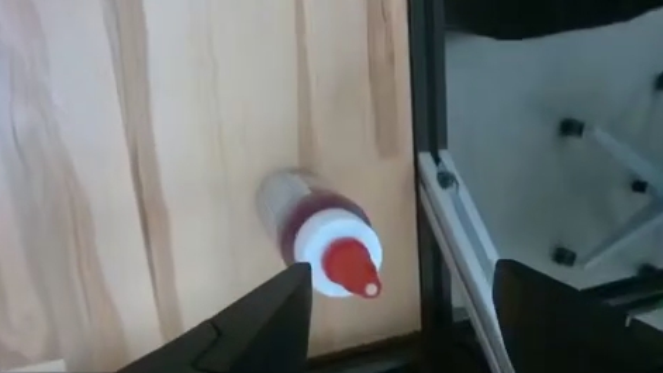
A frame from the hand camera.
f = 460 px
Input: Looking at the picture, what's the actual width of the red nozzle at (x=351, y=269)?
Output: approximately 0.8 inches
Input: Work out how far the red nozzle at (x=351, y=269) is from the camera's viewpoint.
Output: approximately 5.7 inches
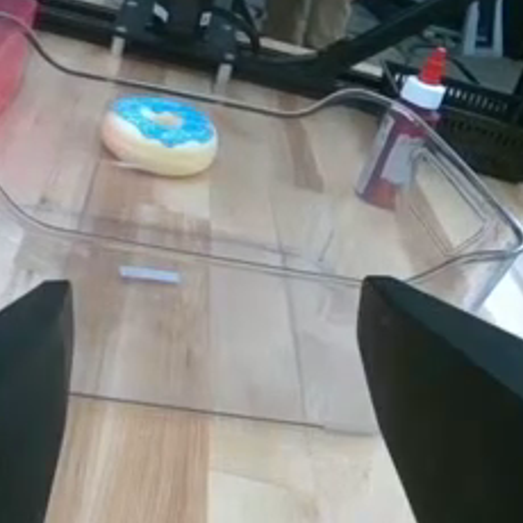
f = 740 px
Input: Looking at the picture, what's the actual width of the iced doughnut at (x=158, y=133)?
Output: approximately 3.1 inches
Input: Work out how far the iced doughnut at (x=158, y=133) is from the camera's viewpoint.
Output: approximately 19.9 inches
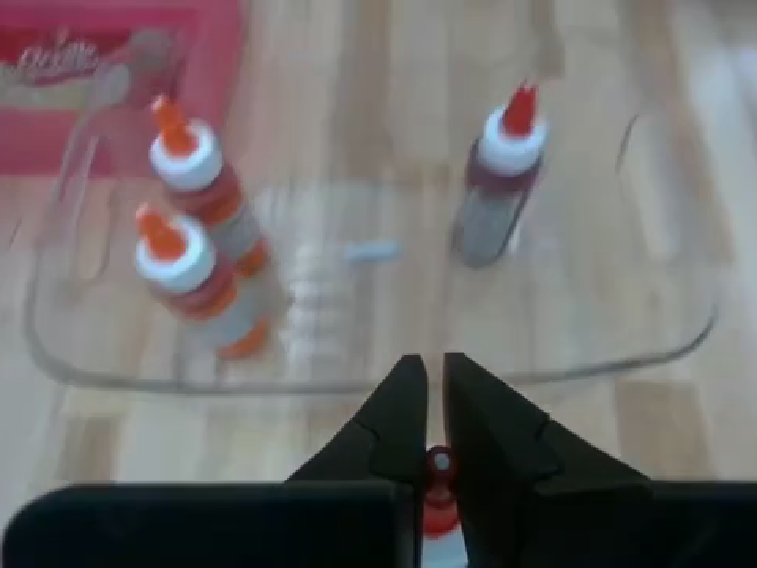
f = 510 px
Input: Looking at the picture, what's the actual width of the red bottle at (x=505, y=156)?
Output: approximately 1.3 inches
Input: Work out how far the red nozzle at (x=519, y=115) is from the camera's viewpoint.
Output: approximately 8.7 inches
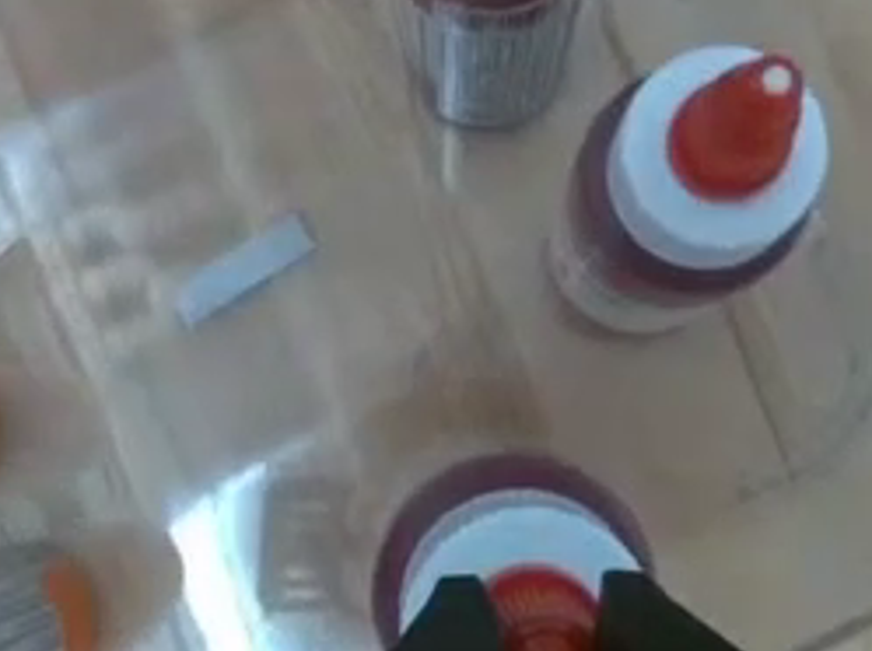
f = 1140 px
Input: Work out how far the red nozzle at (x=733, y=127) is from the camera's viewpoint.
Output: approximately 5.5 inches
